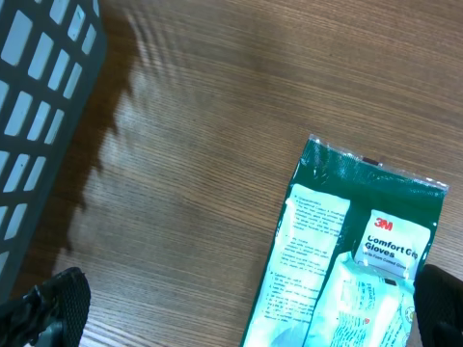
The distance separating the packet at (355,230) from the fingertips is 19.7 cm.
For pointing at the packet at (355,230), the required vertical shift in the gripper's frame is down.
